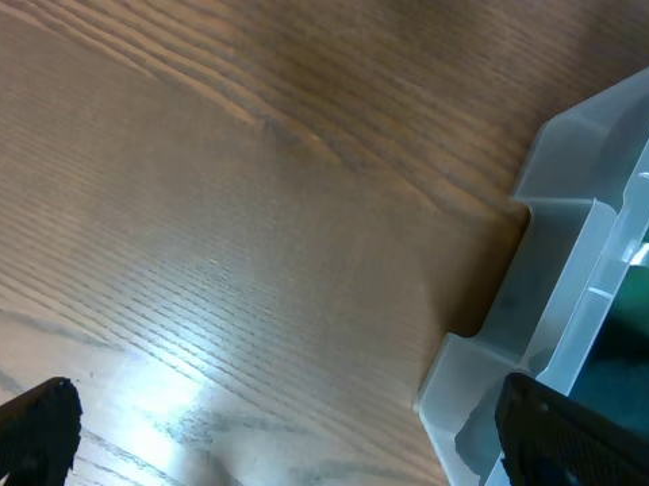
range to the container at (607,150) from gripper tips: 24.9 cm
